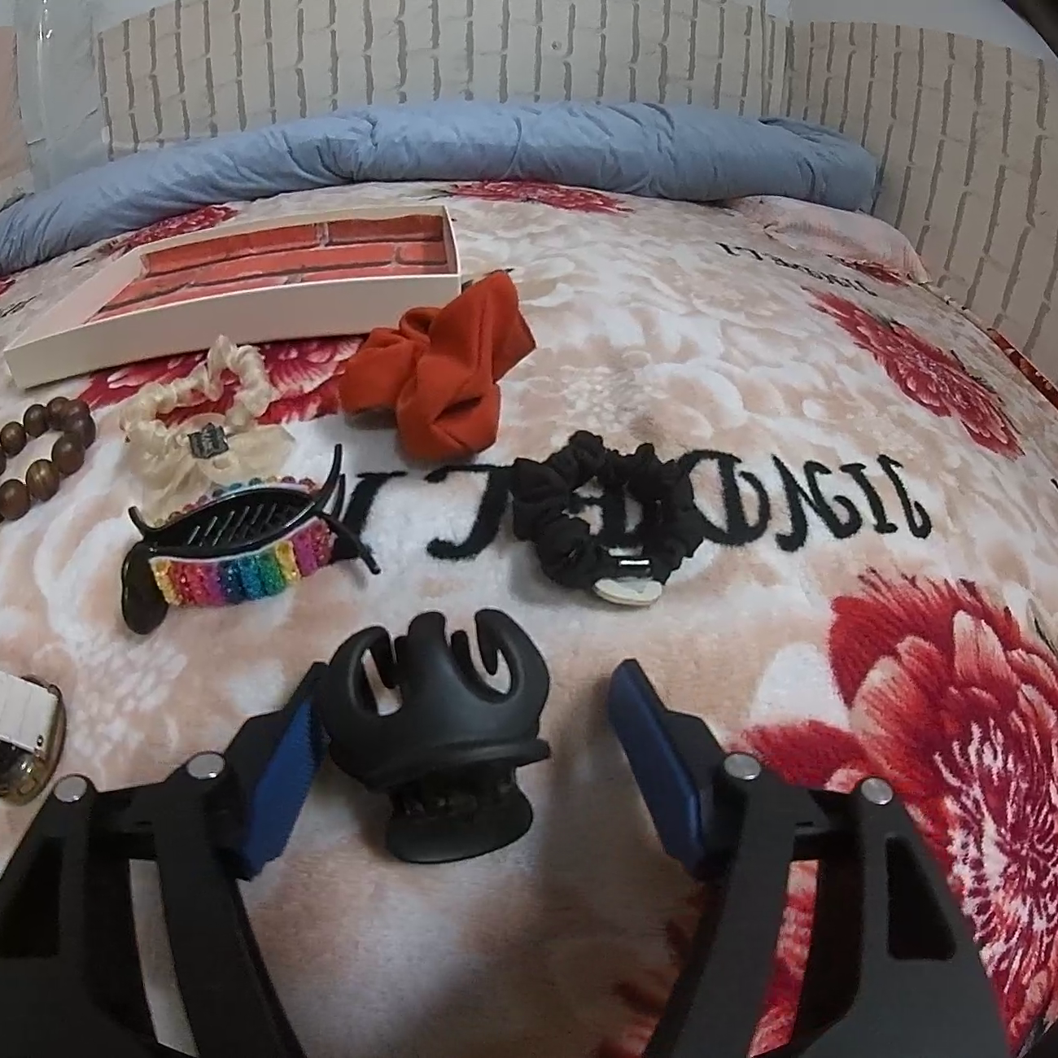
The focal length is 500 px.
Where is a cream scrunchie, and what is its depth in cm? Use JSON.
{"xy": [160, 453], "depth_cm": 16.6}
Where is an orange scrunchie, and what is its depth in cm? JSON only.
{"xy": [436, 369], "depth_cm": 16.0}
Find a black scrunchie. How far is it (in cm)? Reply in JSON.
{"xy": [666, 534], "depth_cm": 15.2}
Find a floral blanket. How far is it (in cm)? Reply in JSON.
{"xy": [898, 601], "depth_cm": 13.8}
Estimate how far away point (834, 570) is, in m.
0.151
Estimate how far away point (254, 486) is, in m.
0.153
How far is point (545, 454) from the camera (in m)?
0.197
